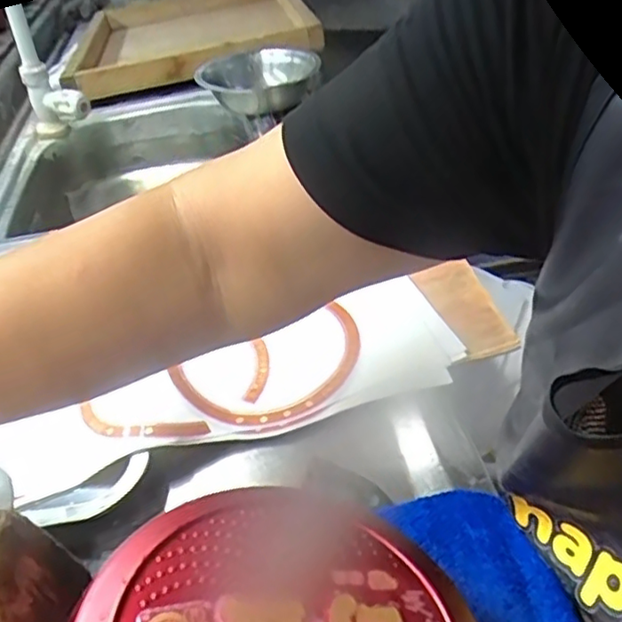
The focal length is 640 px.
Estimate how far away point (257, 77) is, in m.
0.852
